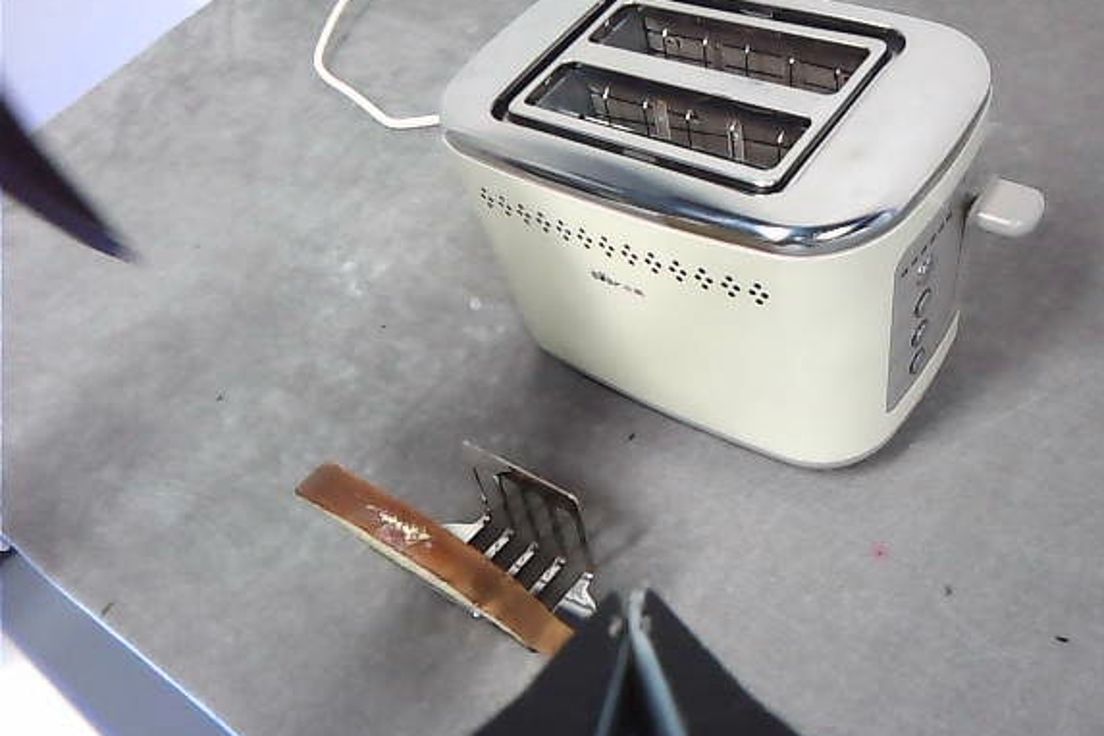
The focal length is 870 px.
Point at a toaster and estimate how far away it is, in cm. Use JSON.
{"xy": [717, 180], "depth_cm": 35.8}
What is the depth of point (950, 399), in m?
0.493
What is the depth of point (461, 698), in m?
0.449
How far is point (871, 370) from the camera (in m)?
0.405
